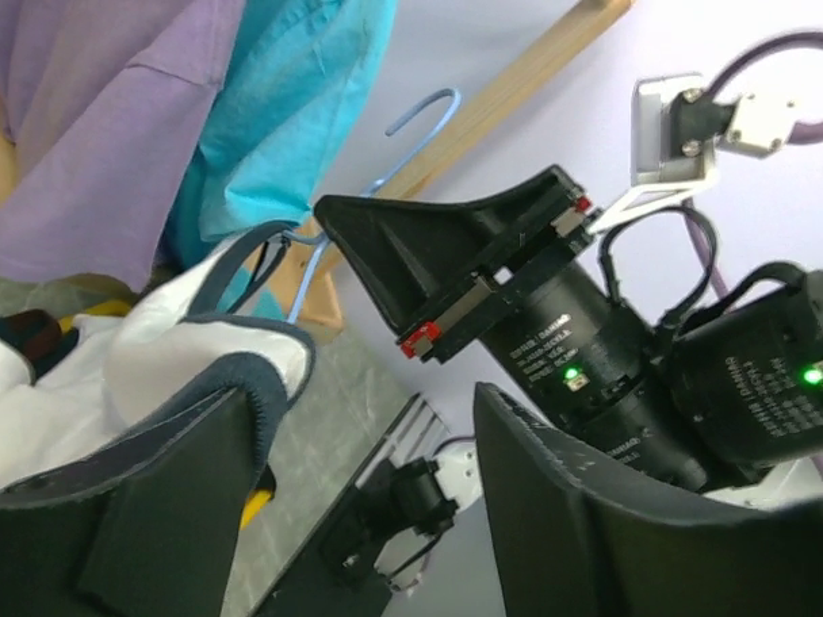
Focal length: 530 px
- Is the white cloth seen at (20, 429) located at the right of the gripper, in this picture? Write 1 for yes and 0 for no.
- 0
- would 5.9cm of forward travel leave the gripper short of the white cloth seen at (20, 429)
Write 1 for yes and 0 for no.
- 1
